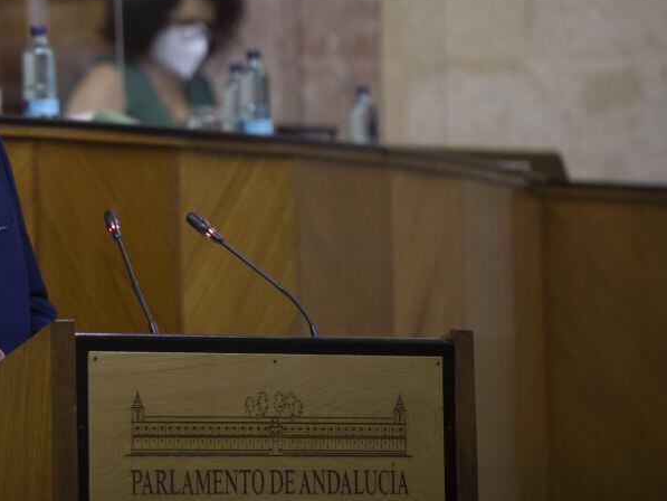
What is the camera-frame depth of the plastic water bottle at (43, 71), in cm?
1035.2
